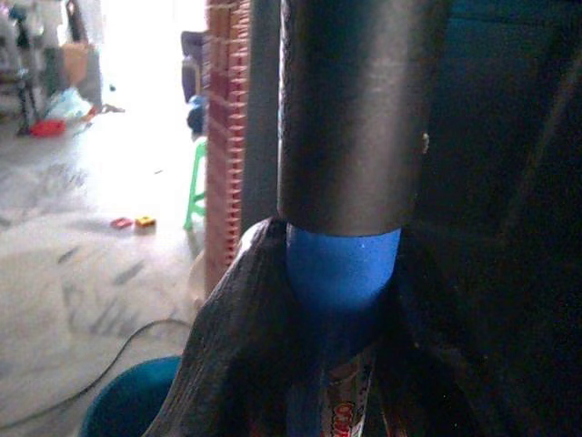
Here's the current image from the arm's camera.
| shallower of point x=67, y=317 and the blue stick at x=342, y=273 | The blue stick at x=342, y=273. |
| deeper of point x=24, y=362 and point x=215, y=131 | Point x=24, y=362. |
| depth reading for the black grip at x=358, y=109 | 0.055m. |
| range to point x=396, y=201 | 0.060m. |
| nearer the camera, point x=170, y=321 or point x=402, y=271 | Point x=402, y=271. |
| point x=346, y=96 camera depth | 0.055m. |
